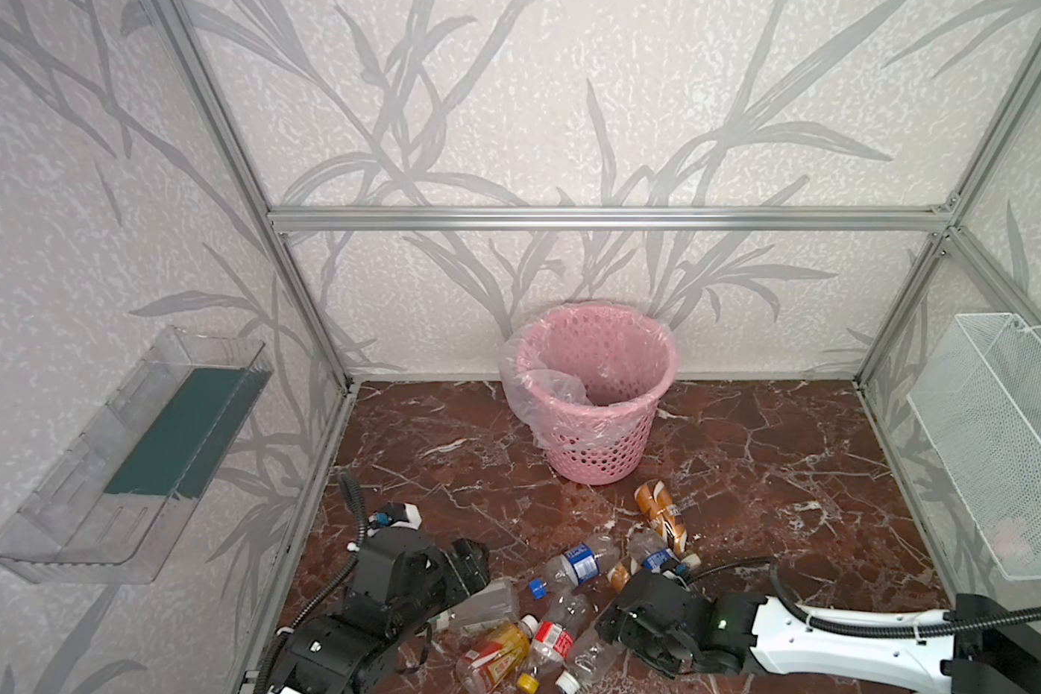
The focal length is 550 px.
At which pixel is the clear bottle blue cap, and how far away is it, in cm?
(583, 563), 89.4 cm
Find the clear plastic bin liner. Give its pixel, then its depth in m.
(572, 371), 1.087 m
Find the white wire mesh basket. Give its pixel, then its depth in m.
(1021, 481), 0.817 m
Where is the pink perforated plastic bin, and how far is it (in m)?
(591, 377), 1.110 m
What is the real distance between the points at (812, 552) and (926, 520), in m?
0.281
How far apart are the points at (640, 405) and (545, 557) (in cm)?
32.6
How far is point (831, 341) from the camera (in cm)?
122.7
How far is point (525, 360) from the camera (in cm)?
91.9
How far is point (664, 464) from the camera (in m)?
1.097
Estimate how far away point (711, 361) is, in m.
1.264
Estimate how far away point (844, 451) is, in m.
1.116
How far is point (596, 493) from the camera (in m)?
1.046
